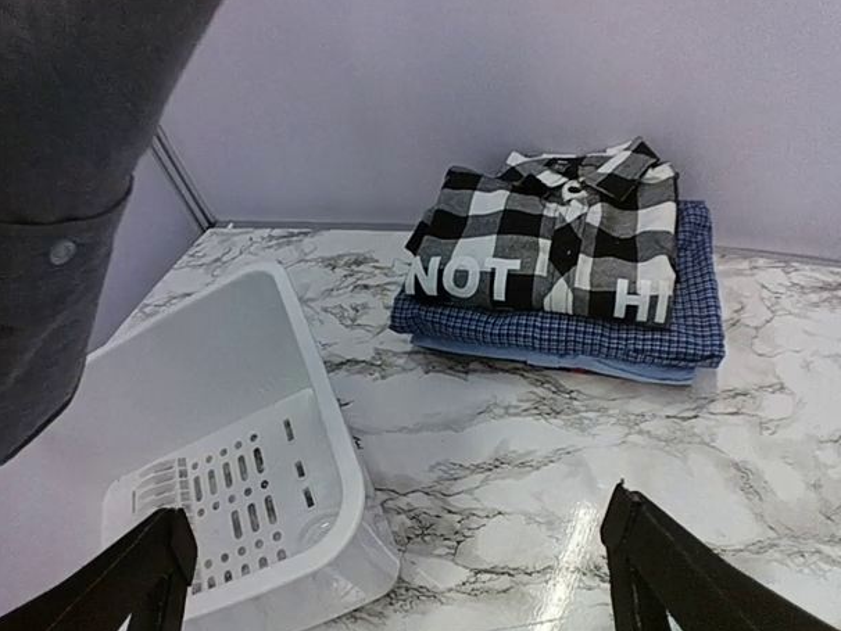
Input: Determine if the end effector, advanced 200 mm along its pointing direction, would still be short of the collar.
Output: yes
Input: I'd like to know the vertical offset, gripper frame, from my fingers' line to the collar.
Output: 13 mm up
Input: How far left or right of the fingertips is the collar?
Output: 219 mm right
